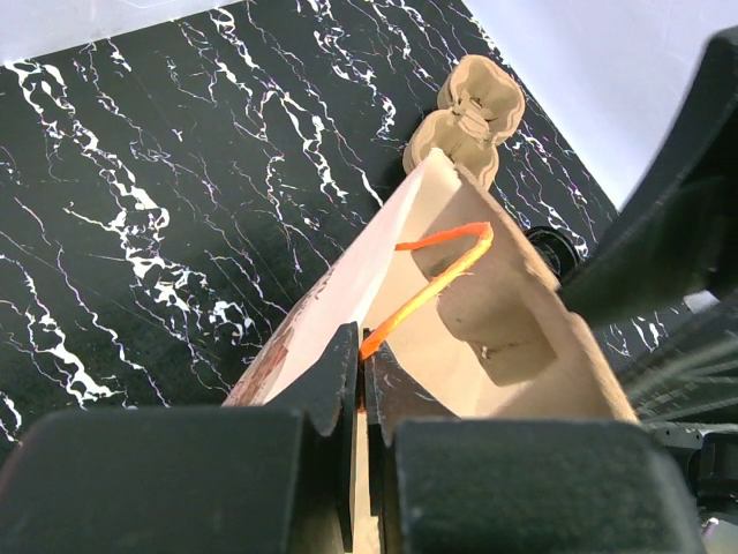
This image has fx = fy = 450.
* **point (686, 334) distance to camera (millimeters):** 132
* **point (122, 233) distance to camera (millimeters):** 431
* **point (687, 126) distance to camera (millimeters):** 148
* **point (590, 50) distance to camera (millimeters):** 659
* **point (126, 538) distance to camera (millimeters):** 28
* **point (74, 49) distance to camera (millimeters):** 464
* **point (105, 384) depth (from camera) (millimeters):** 391
* **dist point (126, 538) to point (686, 334) (millimeters):** 151
